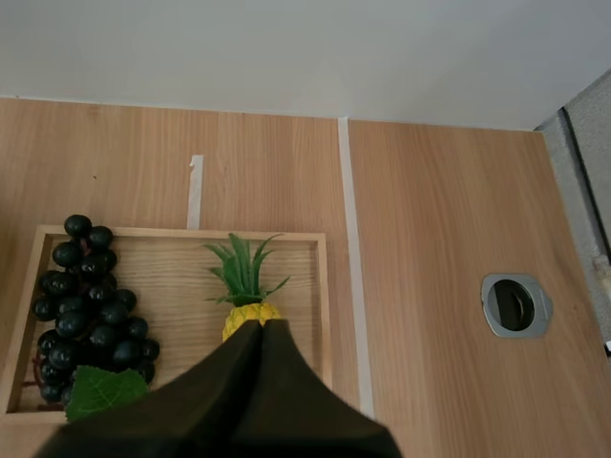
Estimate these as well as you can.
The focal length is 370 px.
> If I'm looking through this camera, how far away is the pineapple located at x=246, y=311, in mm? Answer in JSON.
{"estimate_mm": 296}
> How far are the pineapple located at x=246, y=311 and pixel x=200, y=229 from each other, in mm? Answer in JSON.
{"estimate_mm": 116}
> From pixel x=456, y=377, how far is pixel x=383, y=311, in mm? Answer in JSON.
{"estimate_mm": 95}
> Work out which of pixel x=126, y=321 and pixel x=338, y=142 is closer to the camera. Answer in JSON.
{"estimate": "pixel x=126, y=321"}
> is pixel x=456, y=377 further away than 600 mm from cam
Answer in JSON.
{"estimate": false}
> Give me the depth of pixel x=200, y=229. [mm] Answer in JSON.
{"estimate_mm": 371}
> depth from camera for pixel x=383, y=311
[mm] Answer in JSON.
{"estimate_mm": 371}
